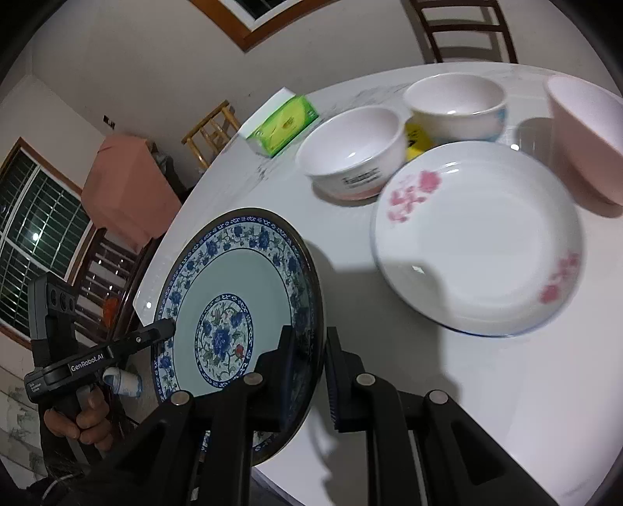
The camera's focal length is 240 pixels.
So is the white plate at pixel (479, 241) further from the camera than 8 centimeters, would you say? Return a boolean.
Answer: True
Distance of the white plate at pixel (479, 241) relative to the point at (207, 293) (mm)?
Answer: 224 millimeters.
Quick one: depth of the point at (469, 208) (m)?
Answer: 0.163 meters.
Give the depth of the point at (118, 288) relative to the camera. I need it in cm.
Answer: 213.3 centimeters.
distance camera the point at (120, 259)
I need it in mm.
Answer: 2175 millimeters.
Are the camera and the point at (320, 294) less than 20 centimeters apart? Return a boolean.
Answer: True
